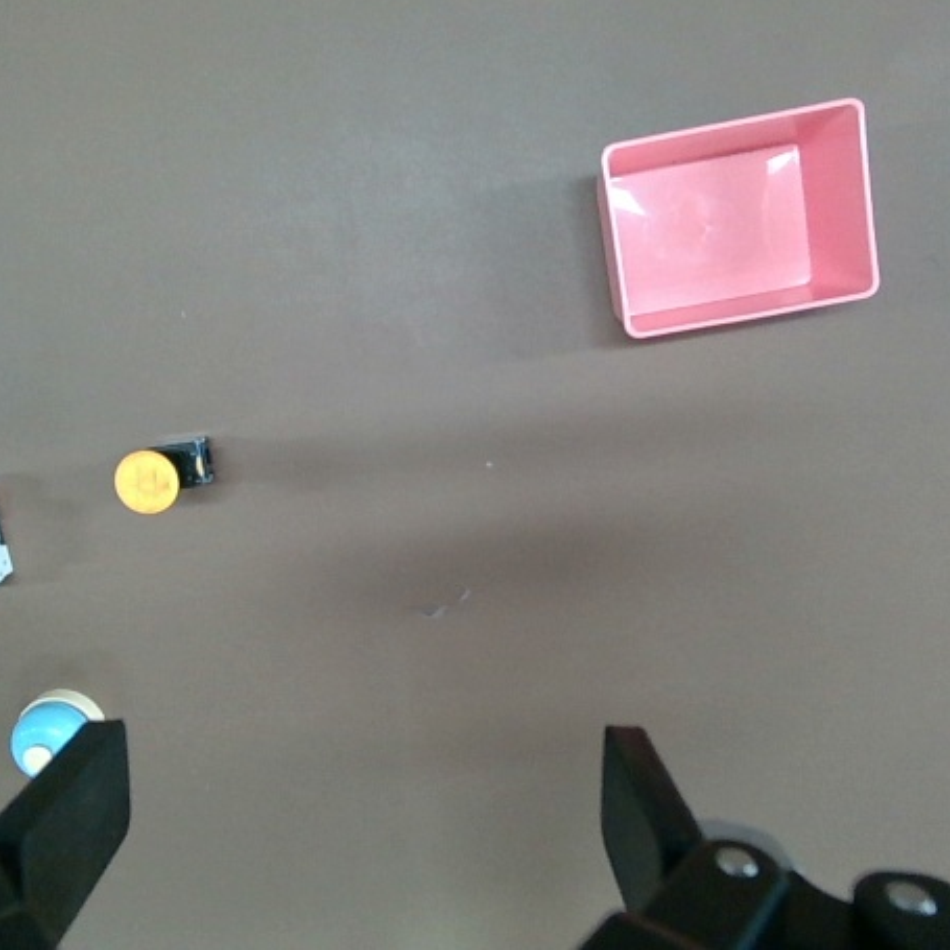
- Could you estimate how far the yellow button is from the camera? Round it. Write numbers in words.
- Forty-nine centimetres
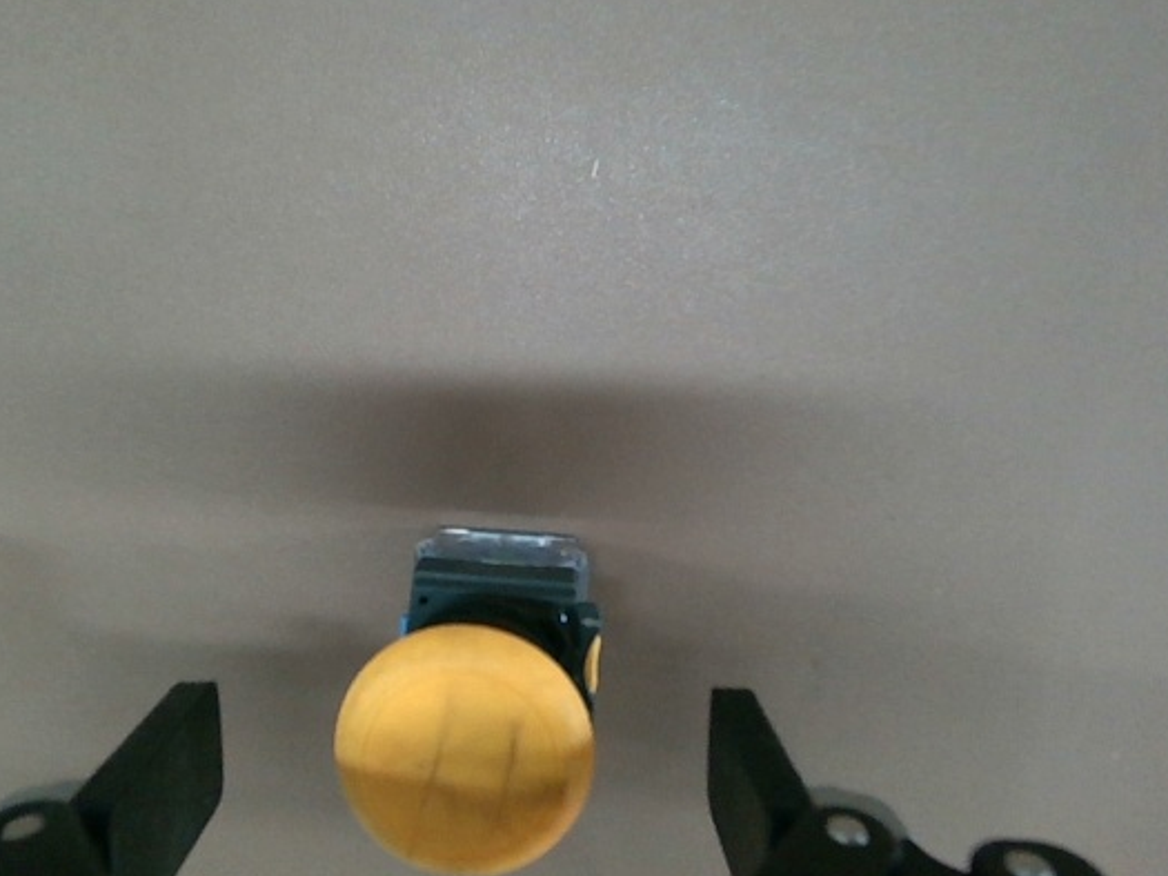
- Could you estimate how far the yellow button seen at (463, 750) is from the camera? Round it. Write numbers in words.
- Thirteen centimetres
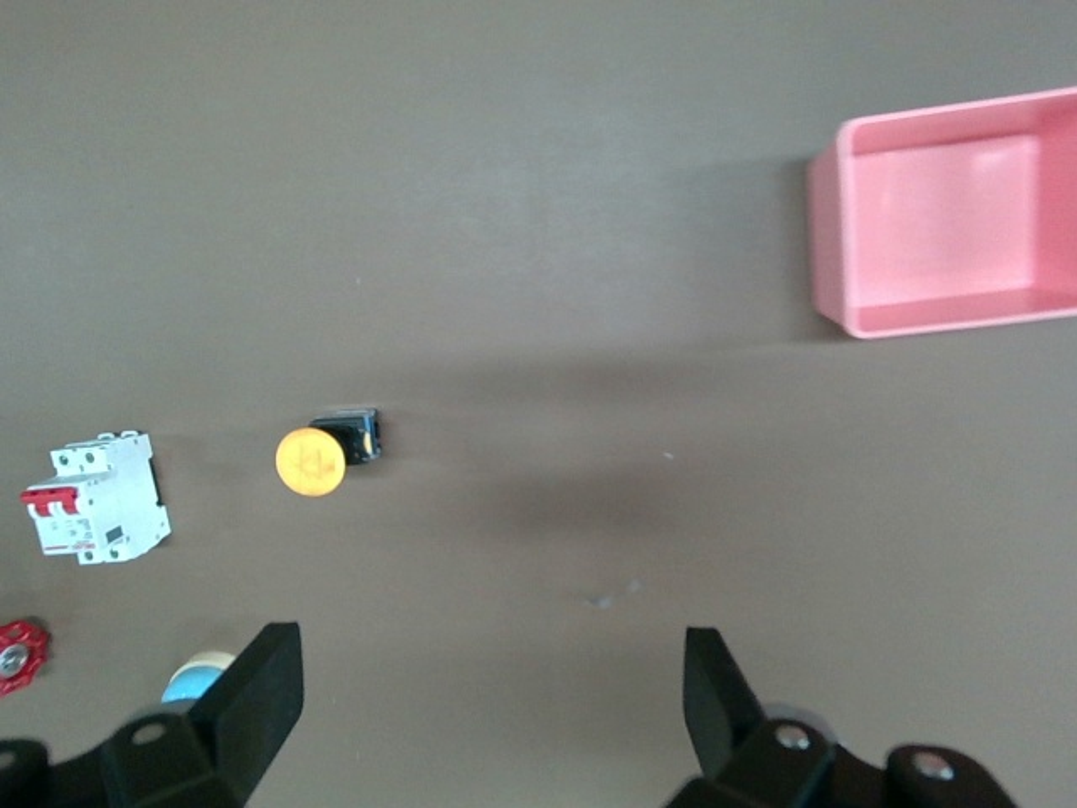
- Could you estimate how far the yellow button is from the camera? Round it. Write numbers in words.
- Thirty-six centimetres
